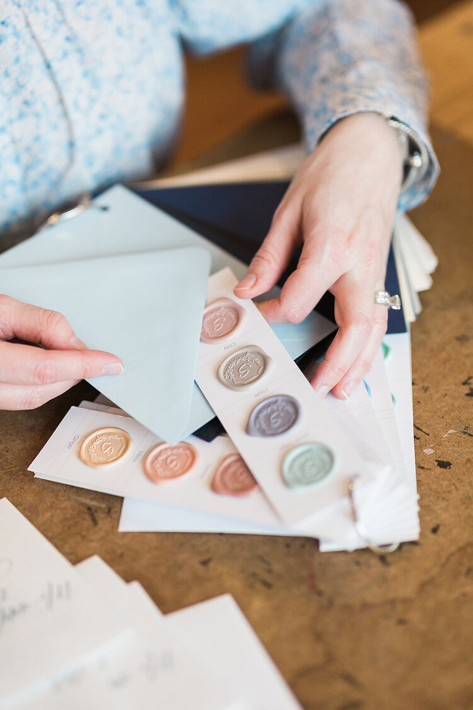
Query: How far is the blush pink wax seal at <169, 461> away from the silver bracelet at <410, 153> in inches? Number only.
Result: 9.9
Query: Checking: how far is the wax seal swatch card at <272, 408> from my camera right now in inches? Number only.
Result: 12.1
Query: Point <120, 512> — depth in inches? Number only.
Result: 12.2
Query: Need to know if the paper card at <177, 488> is further from the camera than point <43, 295>.
Result: no
Query: Say the depth of point <271, 595>. [inches] Number only.
Result: 11.0
Query: Find the distance between the grey purple wax seal at <273, 416> and the camera. [inches] Number only.
Result: 12.0
